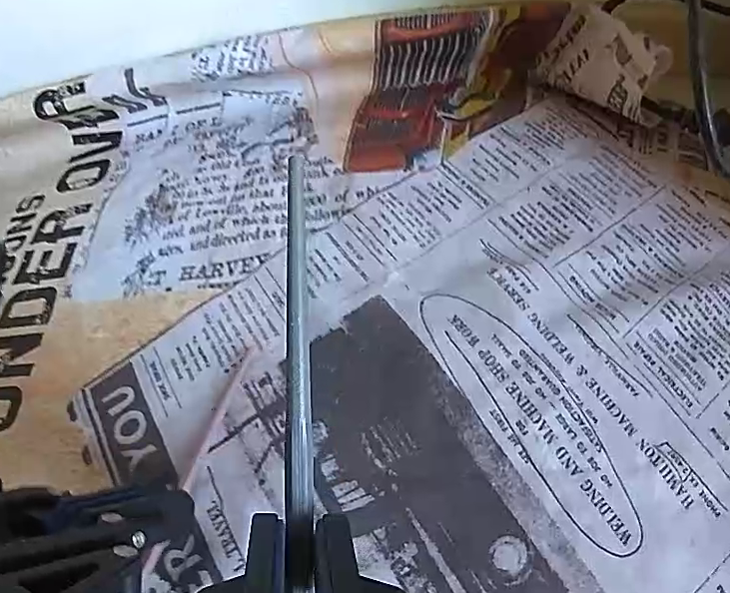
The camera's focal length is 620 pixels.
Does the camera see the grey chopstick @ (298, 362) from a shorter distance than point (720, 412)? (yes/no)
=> Yes.
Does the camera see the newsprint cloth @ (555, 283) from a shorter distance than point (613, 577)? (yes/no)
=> No.
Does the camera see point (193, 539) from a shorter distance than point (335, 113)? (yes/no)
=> Yes.
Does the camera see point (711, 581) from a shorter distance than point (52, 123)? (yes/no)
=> Yes.
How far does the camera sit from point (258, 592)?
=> 8.6 centimetres.
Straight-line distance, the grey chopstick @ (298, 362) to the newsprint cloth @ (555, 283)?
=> 15.7 centimetres.
